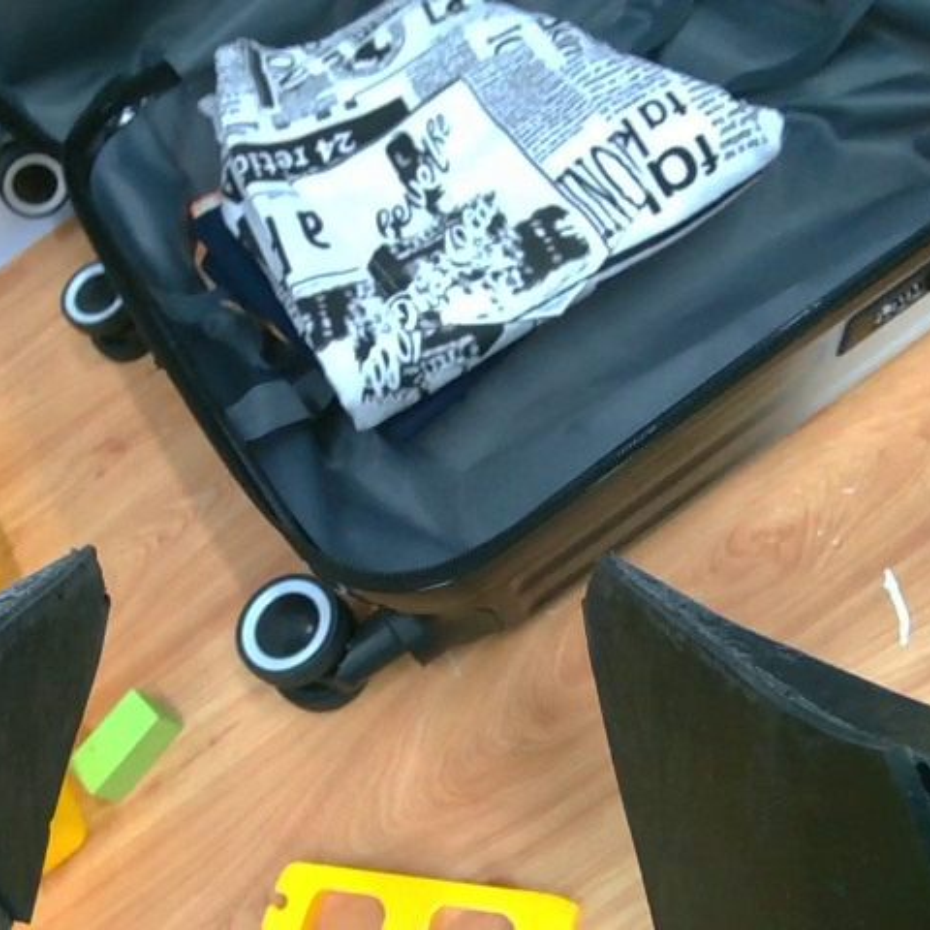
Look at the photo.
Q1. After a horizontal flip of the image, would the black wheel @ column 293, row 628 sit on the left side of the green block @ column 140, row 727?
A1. yes

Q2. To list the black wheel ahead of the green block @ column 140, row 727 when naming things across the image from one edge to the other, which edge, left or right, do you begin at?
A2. right

